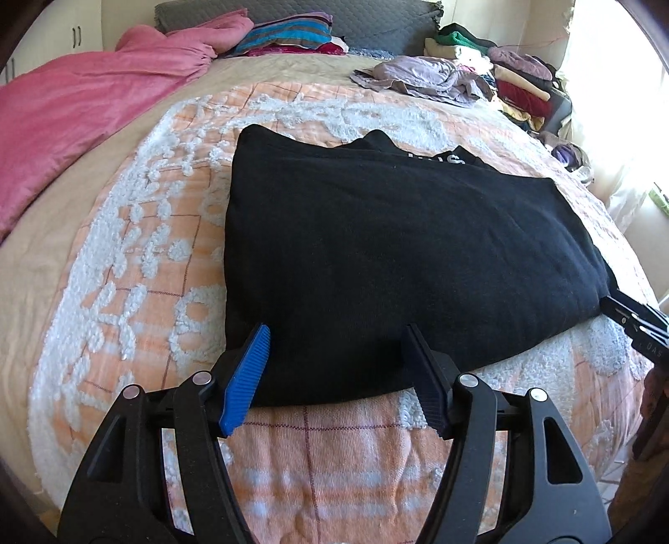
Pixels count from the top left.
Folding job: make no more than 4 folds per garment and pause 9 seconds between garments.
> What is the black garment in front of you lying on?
An orange and white patterned cover
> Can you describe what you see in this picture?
A folded black garment lies on an orange and white patterned cover on a bed, with black grippers in front of it and at its right edge, and stacks of folded clothes in the background.
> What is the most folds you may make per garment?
You may make at most 4 folds per garment.
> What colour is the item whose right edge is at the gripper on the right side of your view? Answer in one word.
Black
> Let me know the depth of the bed near (138,268).
153 mm
> What is the distance between the camera and the black garment near (397,250)?
148 mm
